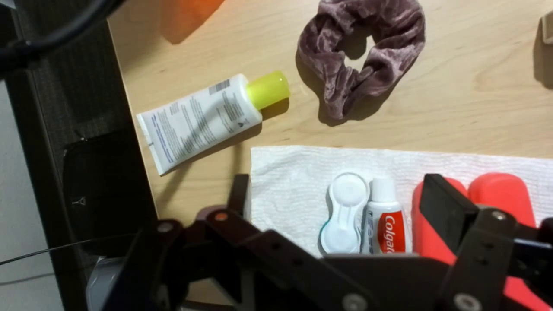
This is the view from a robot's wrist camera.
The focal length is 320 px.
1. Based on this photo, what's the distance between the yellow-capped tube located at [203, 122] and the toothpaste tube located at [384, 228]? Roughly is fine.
Roughly 0.16 metres.
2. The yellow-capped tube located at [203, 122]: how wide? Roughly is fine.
Roughly 0.04 metres.
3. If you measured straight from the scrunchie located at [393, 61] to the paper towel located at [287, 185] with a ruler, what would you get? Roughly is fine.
Roughly 0.12 metres.
